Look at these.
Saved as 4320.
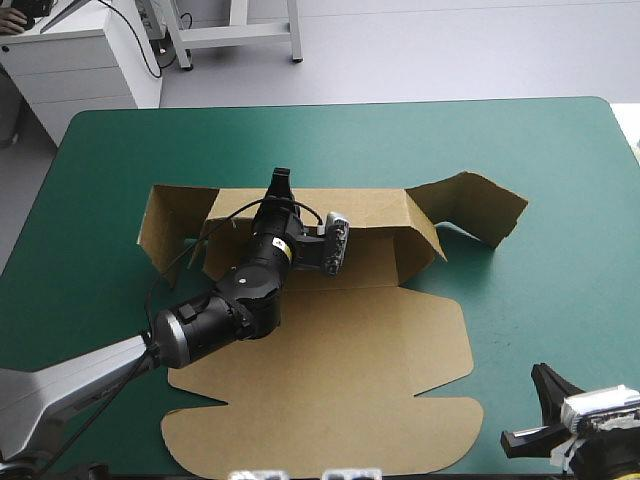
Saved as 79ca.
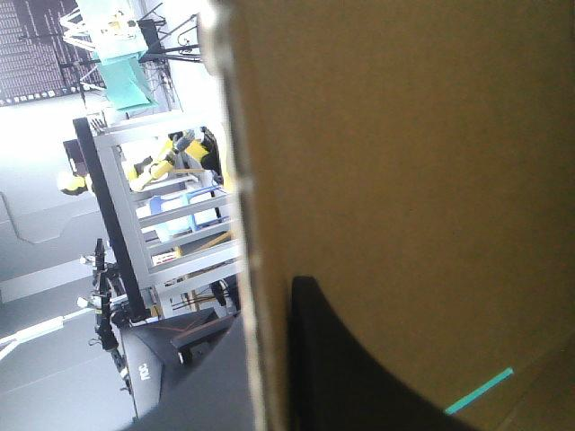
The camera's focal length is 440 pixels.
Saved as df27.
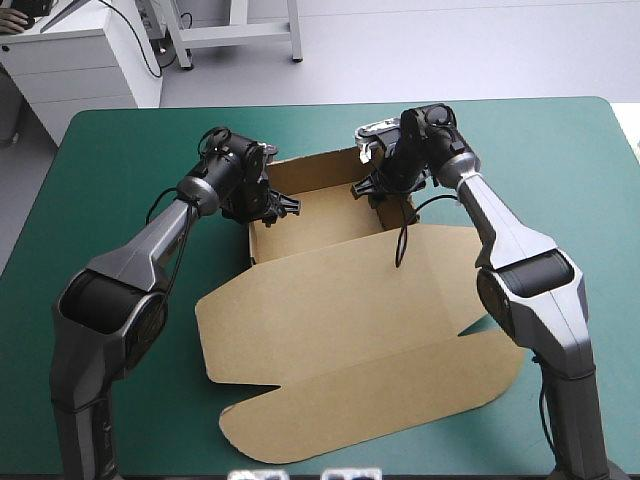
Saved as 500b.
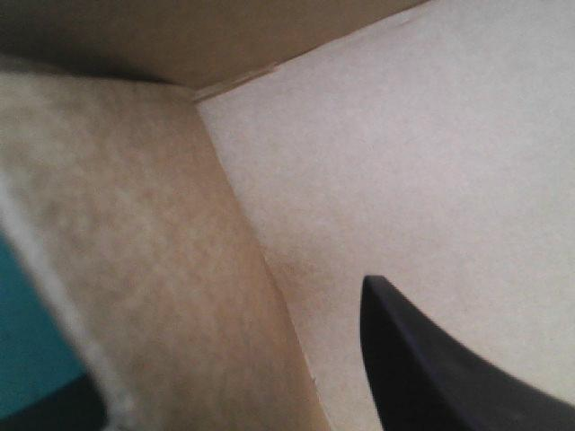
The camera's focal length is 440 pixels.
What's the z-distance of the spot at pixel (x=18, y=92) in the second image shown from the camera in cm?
430.1

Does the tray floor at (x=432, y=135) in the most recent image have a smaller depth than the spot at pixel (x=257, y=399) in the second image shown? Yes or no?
No.

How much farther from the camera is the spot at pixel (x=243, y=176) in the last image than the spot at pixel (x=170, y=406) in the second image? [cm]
7.5

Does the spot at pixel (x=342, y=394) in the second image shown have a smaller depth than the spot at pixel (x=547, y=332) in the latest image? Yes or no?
Yes.

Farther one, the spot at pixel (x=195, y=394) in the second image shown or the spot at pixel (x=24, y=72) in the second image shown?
spot at pixel (x=24, y=72) in the second image shown

